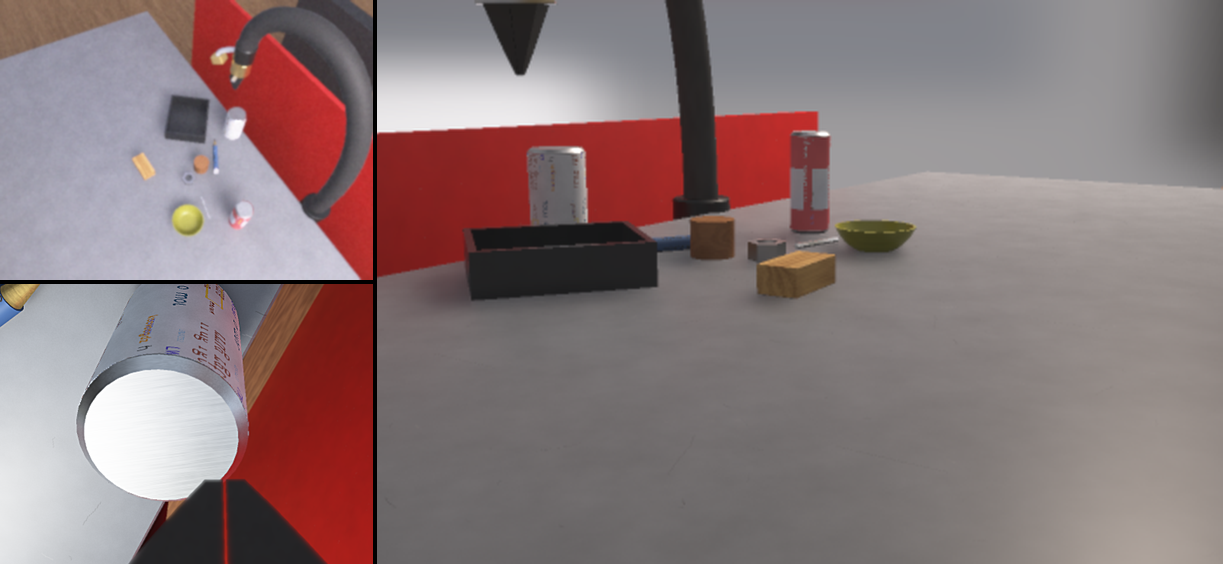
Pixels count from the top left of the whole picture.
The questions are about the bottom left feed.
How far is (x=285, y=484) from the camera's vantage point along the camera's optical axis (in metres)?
0.94

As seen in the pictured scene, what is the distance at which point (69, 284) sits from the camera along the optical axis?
0.961 feet

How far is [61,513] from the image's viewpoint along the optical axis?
14.92 inches

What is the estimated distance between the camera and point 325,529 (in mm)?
732

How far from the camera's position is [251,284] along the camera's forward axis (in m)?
0.29

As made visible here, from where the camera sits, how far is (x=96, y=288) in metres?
0.29

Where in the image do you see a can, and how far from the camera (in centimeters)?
[167,392], 18.6 centimeters

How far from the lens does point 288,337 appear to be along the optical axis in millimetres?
1237

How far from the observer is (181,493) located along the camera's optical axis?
0.688 feet

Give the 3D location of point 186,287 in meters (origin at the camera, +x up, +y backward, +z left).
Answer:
(0.067, -0.255, 0.000)

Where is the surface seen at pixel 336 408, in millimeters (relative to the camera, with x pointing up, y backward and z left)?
(25, -853, -248)
